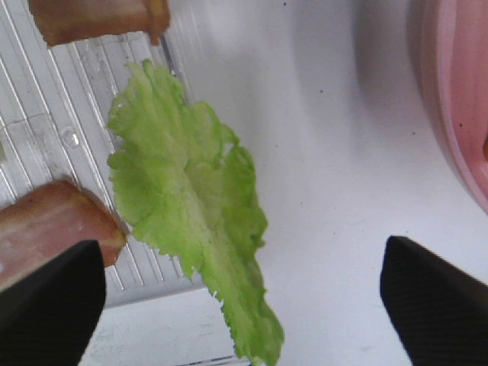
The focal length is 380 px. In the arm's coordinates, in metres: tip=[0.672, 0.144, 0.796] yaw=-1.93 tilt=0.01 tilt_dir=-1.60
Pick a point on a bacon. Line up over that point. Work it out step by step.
Bacon: pixel (63, 20)
Spot straight below the gripper: (240, 229)
Error right in the picture ≈ -0.070 m
Error up in the picture ≈ 0.072 m
Picture right, in the arm's axes = (cos(yaw), sin(yaw)) = (cos(-1.93), sin(-1.93)) = (-0.352, -0.936)
Picture up, in the arm's axes = (-sin(yaw), cos(yaw)) = (0.936, -0.352)
Move = error right · picture right + error up · picture up = -0.070 · (-0.352, -0.936) + 0.072 · (0.936, -0.352) = (0.092, 0.040) m
New position = tip + move = (0.672, 0.144) + (0.092, 0.040) = (0.764, 0.184) m
Distance to move = √(0.092² + 0.040²) = 0.100 m
Already lined up (within 0.02 m)? 0.100 ≥ 0.02, so no
